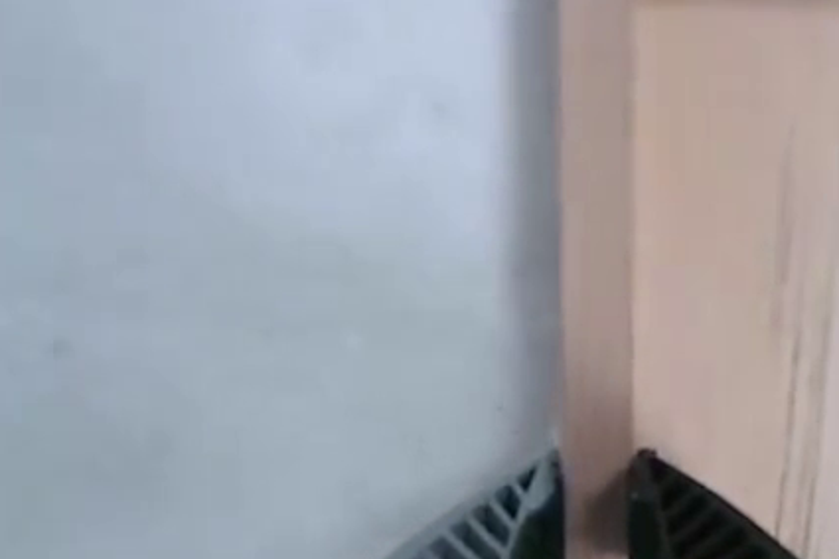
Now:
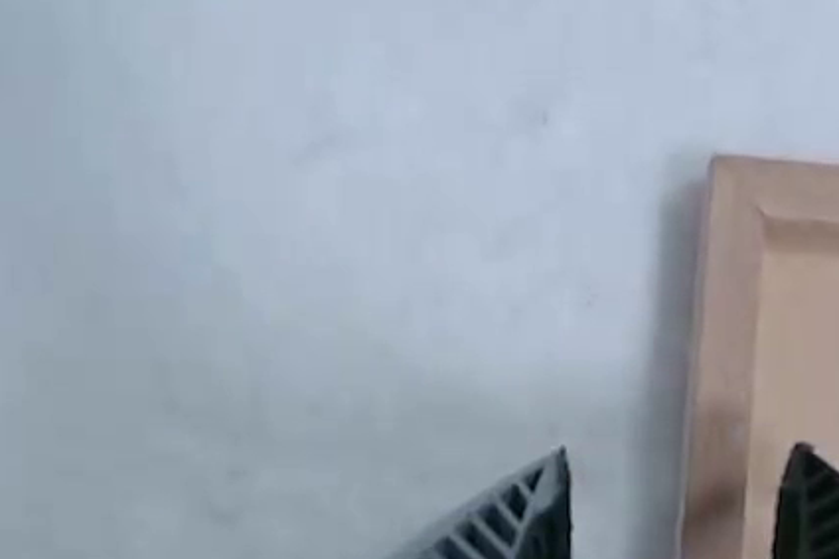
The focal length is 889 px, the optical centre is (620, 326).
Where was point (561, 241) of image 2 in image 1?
[381, 23]
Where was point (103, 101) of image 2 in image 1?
out of view
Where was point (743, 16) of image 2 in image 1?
out of view
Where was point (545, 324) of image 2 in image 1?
[379, 136]
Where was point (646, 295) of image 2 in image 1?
[499, 85]
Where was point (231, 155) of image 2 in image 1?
out of view
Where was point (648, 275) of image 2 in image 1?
[499, 58]
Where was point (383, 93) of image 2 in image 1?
out of view
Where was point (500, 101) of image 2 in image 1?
out of view
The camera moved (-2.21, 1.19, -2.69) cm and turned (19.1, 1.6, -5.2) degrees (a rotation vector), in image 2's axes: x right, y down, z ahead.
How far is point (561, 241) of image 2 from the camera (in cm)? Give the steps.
In image 1: (381, 23)
Lens distortion: small
Corrected for the turn = (381, 23) rotated by (-19.1, -1.6, 5.2) degrees = (383, 309)
Disparity in x = 383 - 561 = -178 px
Pixels from centre = 383 - 620 = -237 px
Depth = (focal length * move right - pixels from centre * move ahead) / disparity = (889 * (-2.21) - (-237) * (-2.69)) / (-178) = (-1964.69 - 637.53) / (-178) = -2602.22 / (-178) = 14.6 cm
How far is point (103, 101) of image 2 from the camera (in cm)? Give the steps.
In image 1: out of view, so can't triangulate
Estimated depth: about 14.6 cm
